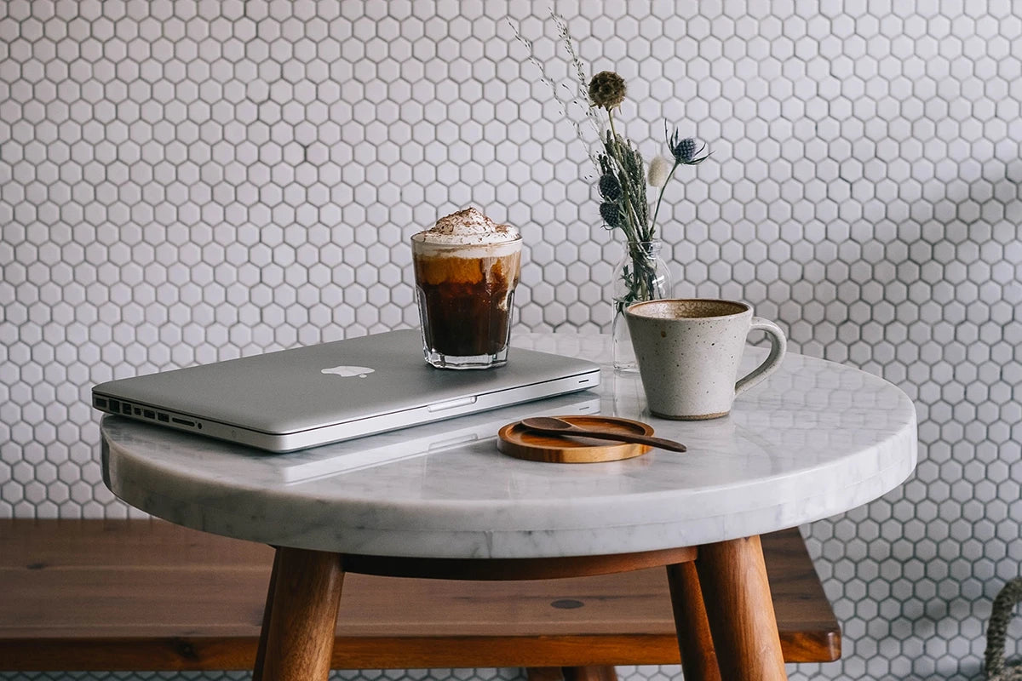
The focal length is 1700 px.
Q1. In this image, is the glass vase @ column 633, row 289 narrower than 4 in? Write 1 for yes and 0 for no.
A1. 1

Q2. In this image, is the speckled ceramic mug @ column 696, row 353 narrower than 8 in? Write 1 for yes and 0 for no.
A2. 1

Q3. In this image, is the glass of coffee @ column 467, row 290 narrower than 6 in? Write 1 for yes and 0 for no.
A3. 1

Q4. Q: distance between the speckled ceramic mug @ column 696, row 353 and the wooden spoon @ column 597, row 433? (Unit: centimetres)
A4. 12 cm

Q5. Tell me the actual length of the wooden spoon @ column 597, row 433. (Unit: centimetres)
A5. 12 cm

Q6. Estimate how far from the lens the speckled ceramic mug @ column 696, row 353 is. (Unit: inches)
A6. 49 in

